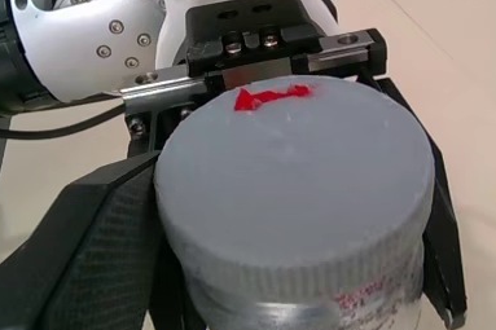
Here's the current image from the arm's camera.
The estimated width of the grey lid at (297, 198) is 1.8 inches.
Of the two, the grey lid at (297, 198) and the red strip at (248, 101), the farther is the red strip.
